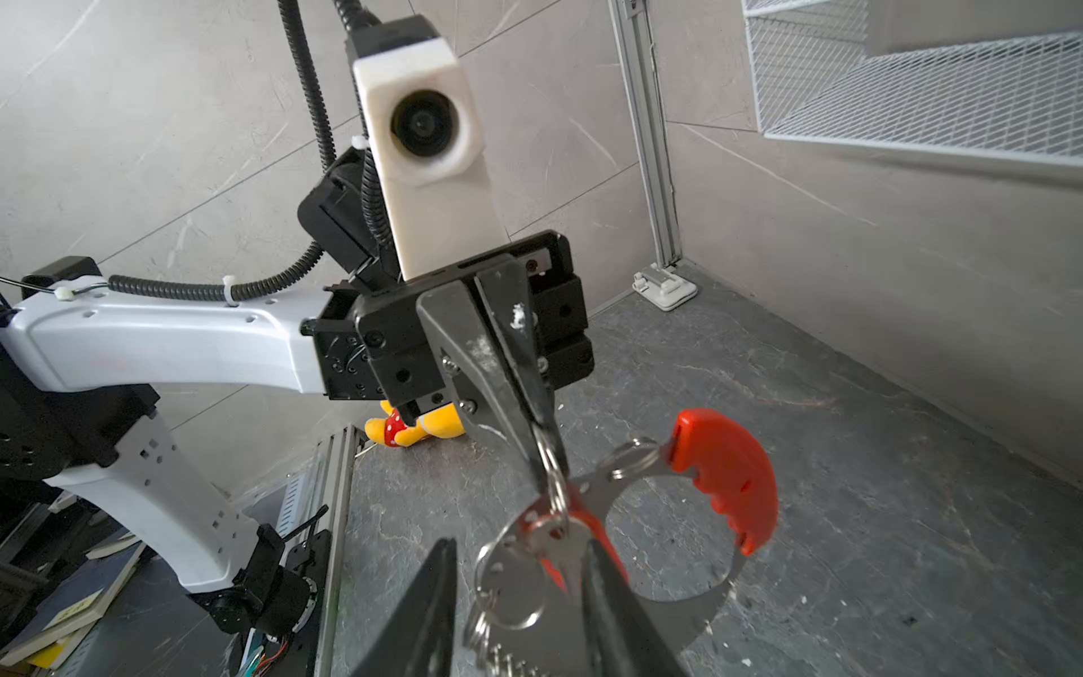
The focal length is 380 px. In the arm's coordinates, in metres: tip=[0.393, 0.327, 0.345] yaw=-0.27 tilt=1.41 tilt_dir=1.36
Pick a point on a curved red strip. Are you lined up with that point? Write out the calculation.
Curved red strip: pixel (726, 475)
Where the gripper would land if lowered vertically: (546, 602)
Offset right in the picture ≈ 0.065 m
Offset up in the picture ≈ 0.036 m
Picture right, in the arm's axes = (cos(yaw), sin(yaw)) = (cos(-0.27), sin(-0.27)) = (0.964, -0.267)
Picture up, in the arm's axes = (-sin(yaw), cos(yaw)) = (0.267, 0.964)
Move = offset right × picture right + offset up × picture up = 0.065 × (0.964, -0.267) + 0.036 × (0.267, 0.964) = (0.072, 0.017) m
Target = tip + move = (0.393, 0.327) + (0.072, 0.017) = (0.465, 0.344) m
Distance to move = √(0.072² + 0.017²) = 0.074 m
Lined up (within 0.02 m)? 0.074 ≥ 0.02, so no
